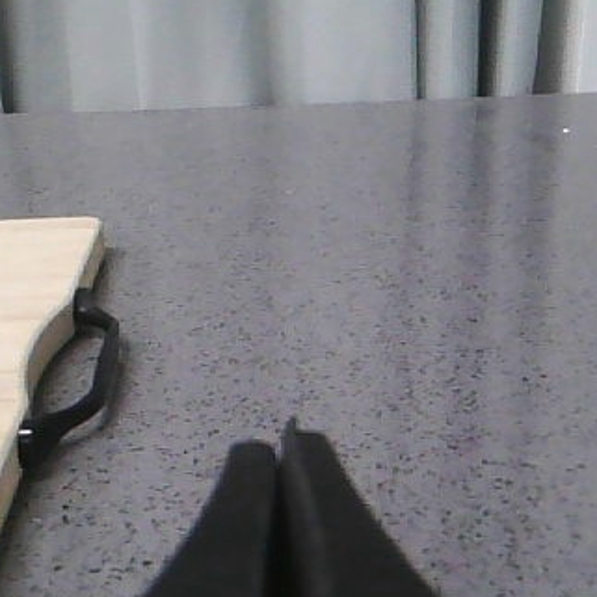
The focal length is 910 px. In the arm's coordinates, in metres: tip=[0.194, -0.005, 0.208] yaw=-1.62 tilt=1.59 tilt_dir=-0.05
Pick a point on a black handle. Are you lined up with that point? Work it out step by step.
Black handle: pixel (79, 389)
Where the gripper would land if it went straight down: below the picture
Error right in the picture ≈ -0.080 m
Error up in the picture ≈ 0.198 m
Picture right, in the arm's axes = (cos(yaw), sin(yaw)) = (cos(-1.62), sin(-1.62)) = (-0.049, -0.999)
Picture up, in the arm's axes = (-sin(yaw), cos(yaw)) = (0.999, -0.049)
Move = error right × picture right + error up × picture up = -0.080 × (-0.049, -0.999) + 0.198 × (0.999, -0.049) = (0.202, 0.070) m
New position = tip + move = (0.194, -0.005) + (0.202, 0.070) = (0.396, 0.065) m
Length of the move = √(0.202² + 0.070²) = 0.214 m
Lined up (within 0.02 m)? 0.214 ≥ 0.02, so no
